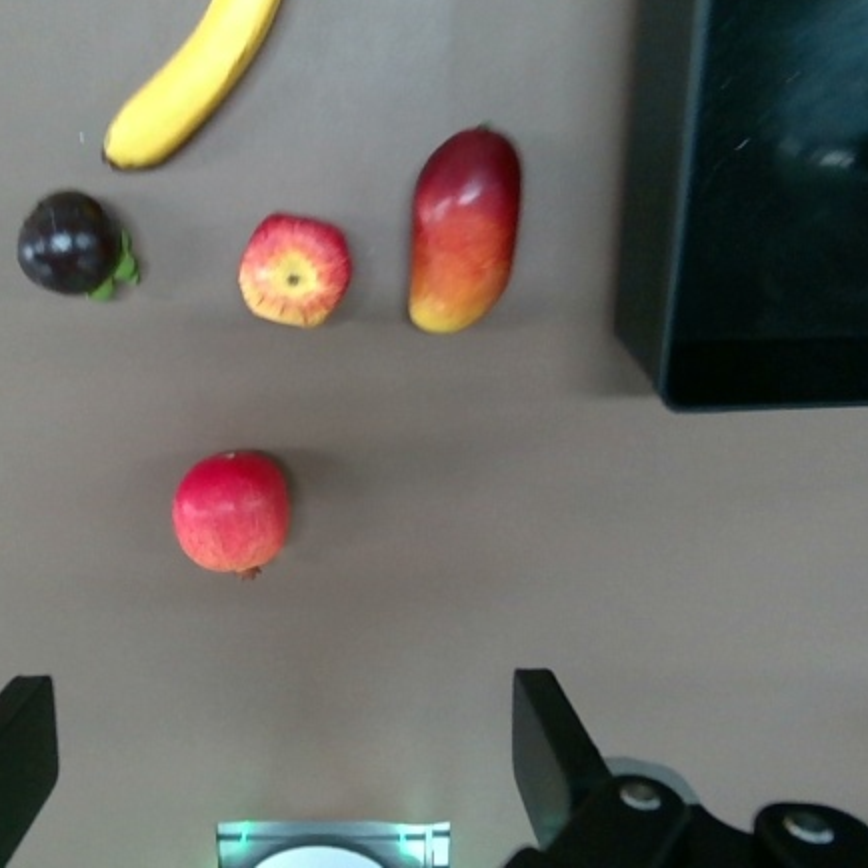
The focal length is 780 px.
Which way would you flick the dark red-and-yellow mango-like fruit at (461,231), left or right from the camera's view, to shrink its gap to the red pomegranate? left
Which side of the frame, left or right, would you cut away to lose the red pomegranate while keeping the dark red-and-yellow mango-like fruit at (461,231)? left
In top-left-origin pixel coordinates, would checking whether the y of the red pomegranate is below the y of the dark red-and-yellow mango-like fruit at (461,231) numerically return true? no
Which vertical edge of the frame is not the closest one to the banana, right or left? right
